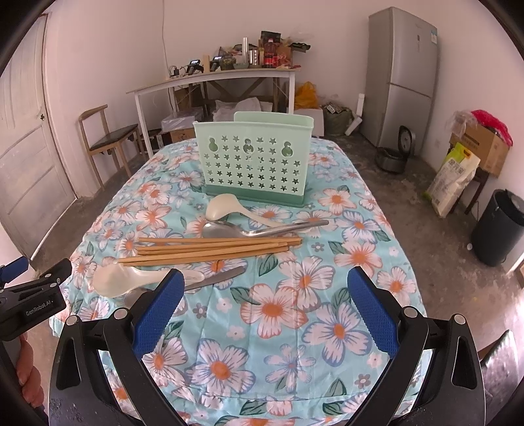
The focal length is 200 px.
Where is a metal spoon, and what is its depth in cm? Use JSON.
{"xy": [259, 229], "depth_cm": 28.9}
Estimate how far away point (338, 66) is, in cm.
167.6
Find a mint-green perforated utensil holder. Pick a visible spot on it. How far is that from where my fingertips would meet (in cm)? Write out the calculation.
Where the fingertips would meet: pixel (269, 271), depth ≈ 12.9 cm
Mint-green perforated utensil holder: pixel (254, 162), depth ≈ 29.8 cm
Forward = object depth - fingertip depth = 29.8 - 12.9 = 16.9 cm
Right of the fingertips ≈ -2.1 cm
Down from the fingertips ≈ -11.7 cm
Straight-line distance = √(forward² + right² + down²) = √(16.9² + (-2.1)² + (-11.7)²) = 20.7 cm
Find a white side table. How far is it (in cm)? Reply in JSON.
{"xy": [229, 75], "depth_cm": 95.2}
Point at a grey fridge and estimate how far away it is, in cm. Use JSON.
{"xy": [401, 79], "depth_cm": 122.6}
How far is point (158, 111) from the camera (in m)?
1.926
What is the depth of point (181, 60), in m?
1.738
